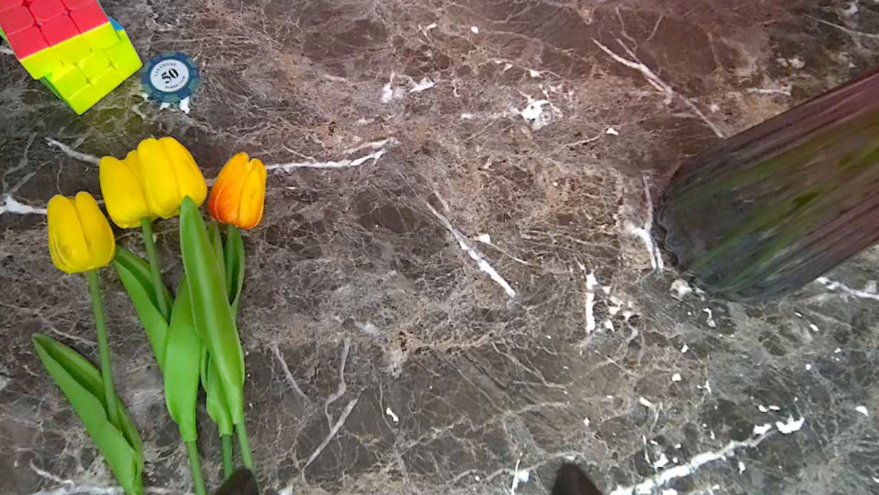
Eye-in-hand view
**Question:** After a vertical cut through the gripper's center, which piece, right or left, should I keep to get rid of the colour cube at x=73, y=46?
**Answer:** right

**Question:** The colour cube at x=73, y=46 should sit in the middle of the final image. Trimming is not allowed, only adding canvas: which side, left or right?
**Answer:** left

